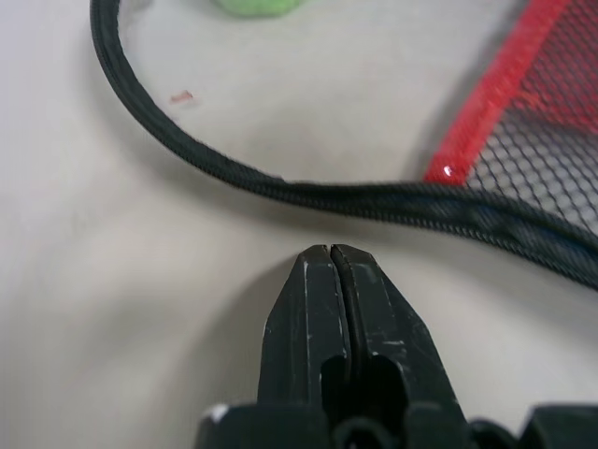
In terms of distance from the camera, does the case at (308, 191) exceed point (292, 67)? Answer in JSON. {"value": false}
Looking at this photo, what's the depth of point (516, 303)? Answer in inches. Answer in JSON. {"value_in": 3.7}
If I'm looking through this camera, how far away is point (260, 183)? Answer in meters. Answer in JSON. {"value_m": 0.098}
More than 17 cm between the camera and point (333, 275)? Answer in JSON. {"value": false}
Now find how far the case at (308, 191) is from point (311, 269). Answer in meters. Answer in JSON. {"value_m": 0.028}
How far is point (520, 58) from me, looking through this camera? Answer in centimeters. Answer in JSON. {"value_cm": 12.4}
